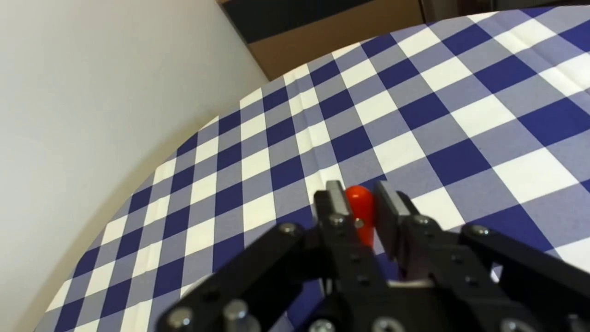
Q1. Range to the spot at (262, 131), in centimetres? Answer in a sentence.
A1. The camera sees the spot at (262, 131) at a depth of 51.9 cm.

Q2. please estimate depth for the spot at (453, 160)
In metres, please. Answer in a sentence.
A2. The distance between the lens and the spot at (453, 160) is 0.329 m.

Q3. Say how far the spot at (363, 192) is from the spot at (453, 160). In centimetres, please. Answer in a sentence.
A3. Measured in 3D, the distance from the spot at (363, 192) to the spot at (453, 160) is 20.9 cm.

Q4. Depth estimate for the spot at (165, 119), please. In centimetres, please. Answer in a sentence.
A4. The camera sees the spot at (165, 119) at a depth of 83.8 cm.

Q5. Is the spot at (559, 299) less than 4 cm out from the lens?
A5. No.

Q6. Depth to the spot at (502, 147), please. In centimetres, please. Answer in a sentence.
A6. The camera is separated from the spot at (502, 147) by 31.3 cm.

